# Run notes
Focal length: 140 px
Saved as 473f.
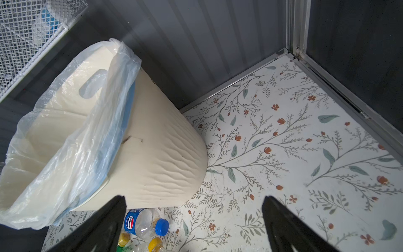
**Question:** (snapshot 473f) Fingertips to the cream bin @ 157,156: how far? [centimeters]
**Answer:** 13.5 cm

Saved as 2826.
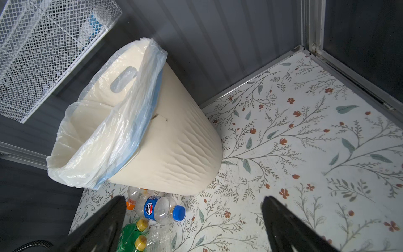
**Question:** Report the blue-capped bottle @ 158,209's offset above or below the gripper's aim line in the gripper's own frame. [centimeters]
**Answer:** down: 26.0 cm

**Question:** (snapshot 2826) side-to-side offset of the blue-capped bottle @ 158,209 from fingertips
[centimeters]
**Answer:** left: 8.7 cm

